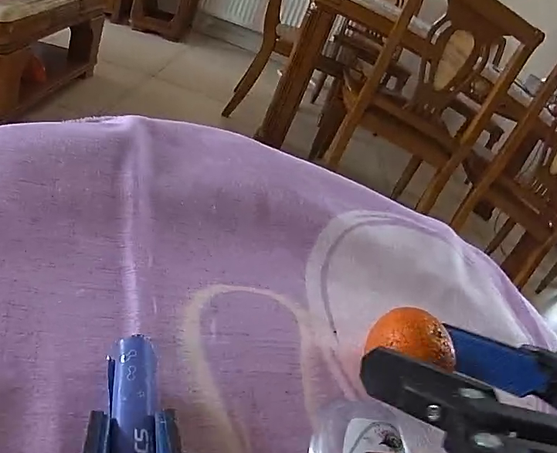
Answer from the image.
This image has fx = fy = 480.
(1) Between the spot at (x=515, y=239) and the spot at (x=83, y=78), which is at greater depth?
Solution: Between the spot at (x=515, y=239) and the spot at (x=83, y=78), the object deeper in the scene is the spot at (x=515, y=239).
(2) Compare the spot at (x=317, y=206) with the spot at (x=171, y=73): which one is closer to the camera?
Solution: Comparing how far the spot at (x=317, y=206) and the spot at (x=171, y=73) are from the camera, the nearer is the spot at (x=317, y=206).
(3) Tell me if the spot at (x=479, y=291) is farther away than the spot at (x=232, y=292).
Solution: yes
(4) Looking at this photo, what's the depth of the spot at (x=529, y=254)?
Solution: From the lens, the spot at (x=529, y=254) is about 1.92 m away.
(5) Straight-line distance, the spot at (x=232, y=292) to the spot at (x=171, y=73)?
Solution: A straight line from the spot at (x=232, y=292) to the spot at (x=171, y=73) would be 2.44 m long.
